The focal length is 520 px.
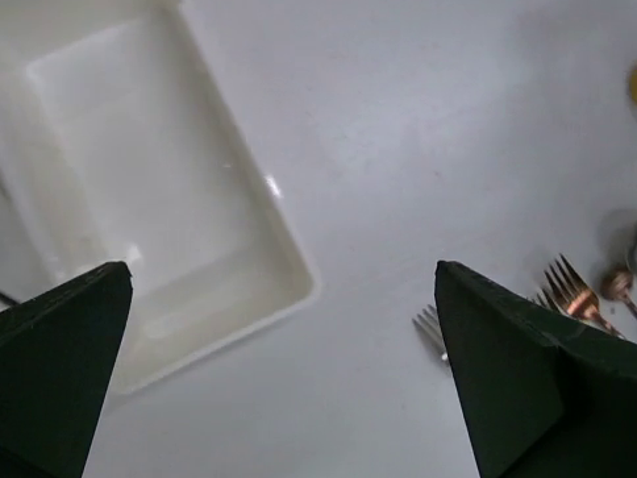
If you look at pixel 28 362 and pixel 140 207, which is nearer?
pixel 28 362

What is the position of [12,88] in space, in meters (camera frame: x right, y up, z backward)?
(-0.214, 0.105, -0.344)

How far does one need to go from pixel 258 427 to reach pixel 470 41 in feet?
1.127

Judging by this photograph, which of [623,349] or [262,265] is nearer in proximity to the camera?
[623,349]

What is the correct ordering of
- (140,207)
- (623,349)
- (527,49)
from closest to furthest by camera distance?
(623,349), (140,207), (527,49)

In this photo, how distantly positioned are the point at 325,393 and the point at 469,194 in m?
0.189

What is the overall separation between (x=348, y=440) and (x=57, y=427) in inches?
12.56

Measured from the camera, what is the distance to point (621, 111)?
0.416m

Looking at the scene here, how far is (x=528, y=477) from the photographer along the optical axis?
9.3 cm

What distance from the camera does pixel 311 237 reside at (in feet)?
1.304

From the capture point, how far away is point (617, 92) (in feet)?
1.365

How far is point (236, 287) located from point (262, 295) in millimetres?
21

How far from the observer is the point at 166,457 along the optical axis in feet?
1.268

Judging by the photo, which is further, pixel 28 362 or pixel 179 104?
pixel 179 104

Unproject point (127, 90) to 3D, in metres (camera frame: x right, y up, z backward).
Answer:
(-0.149, 0.116, -0.389)

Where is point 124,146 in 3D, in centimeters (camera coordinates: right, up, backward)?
(-14.9, 7.1, -38.7)

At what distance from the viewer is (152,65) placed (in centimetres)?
39.1

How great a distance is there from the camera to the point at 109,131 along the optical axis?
387mm

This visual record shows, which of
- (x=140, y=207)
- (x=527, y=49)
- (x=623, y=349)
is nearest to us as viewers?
(x=623, y=349)

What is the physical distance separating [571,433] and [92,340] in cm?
10.3

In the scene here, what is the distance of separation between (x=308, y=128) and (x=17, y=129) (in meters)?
0.203

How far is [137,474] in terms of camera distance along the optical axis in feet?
1.263

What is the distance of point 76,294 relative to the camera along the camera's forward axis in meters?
0.116
